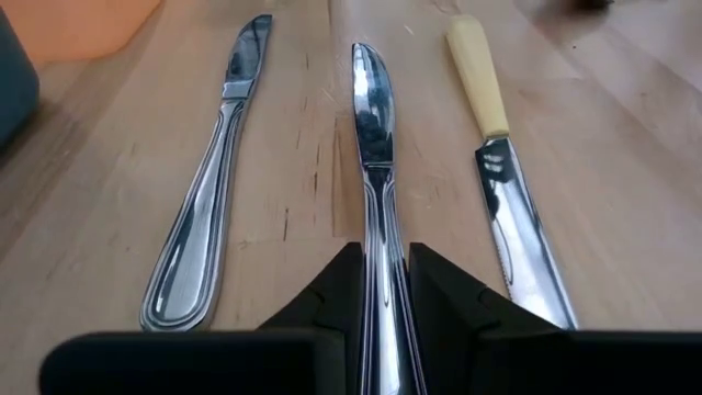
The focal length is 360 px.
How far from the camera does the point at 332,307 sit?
66 millimetres

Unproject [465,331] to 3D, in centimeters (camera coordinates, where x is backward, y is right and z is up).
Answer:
(-6.1, 1.9, -2.3)

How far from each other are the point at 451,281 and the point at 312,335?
0.164 ft

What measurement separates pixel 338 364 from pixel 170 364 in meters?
0.024

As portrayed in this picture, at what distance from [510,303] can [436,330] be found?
17 millimetres

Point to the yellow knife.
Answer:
[482,89]

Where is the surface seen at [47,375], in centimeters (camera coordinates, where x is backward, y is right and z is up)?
(-3.6, -3.2, -1.8)

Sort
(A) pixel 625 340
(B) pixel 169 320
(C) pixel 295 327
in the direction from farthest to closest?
(B) pixel 169 320 → (C) pixel 295 327 → (A) pixel 625 340

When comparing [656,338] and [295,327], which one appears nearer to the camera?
[656,338]

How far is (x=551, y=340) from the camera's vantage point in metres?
0.039

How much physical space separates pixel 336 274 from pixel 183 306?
6.7 cm

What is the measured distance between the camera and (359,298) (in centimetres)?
7.6

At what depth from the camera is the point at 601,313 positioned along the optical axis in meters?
0.125

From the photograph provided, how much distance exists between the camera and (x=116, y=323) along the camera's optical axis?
4.63 inches

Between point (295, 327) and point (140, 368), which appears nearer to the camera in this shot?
point (140, 368)

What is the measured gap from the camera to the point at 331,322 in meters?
0.061

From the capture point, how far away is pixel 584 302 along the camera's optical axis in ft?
0.416

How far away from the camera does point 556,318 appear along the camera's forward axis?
11.9cm
